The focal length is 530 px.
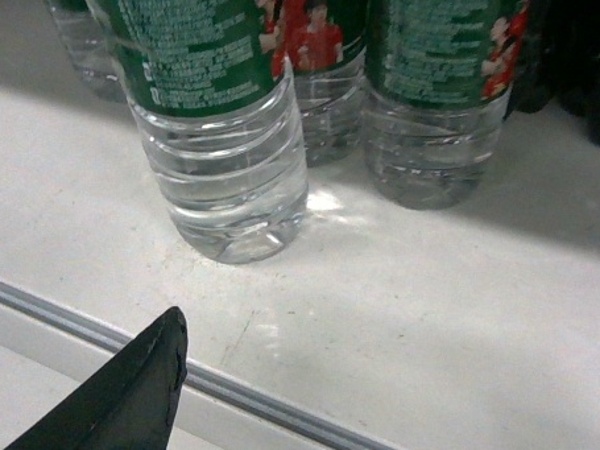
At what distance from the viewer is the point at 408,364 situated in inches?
7.90

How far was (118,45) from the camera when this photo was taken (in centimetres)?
15.6

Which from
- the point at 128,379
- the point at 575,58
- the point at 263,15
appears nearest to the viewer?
the point at 128,379

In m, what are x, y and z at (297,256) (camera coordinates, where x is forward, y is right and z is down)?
(0.237, -0.001, 0.014)

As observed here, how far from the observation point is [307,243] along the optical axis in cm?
24.1

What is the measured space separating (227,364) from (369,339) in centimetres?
5.6

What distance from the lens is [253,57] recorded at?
0.162 metres

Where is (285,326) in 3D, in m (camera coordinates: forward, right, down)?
(0.216, -0.005, 0.041)

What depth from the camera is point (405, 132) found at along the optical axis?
0.216 metres

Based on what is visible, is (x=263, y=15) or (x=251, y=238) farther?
(x=251, y=238)

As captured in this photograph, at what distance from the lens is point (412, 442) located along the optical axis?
0.601 feet

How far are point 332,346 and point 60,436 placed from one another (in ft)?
0.482

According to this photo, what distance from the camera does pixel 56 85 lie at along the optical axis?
0.344 m

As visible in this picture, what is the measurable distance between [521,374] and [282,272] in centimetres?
10.4

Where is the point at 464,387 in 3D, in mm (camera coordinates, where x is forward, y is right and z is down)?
(193, 61, 60)

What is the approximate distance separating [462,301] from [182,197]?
0.396 feet

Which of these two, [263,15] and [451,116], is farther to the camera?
[451,116]

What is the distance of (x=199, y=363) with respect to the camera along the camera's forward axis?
0.688 feet

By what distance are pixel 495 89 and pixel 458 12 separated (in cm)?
4.1

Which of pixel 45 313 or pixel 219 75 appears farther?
pixel 45 313

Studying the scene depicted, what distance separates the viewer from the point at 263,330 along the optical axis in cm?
21.5

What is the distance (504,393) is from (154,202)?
0.180 metres

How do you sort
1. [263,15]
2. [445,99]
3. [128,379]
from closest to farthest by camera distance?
[128,379], [263,15], [445,99]
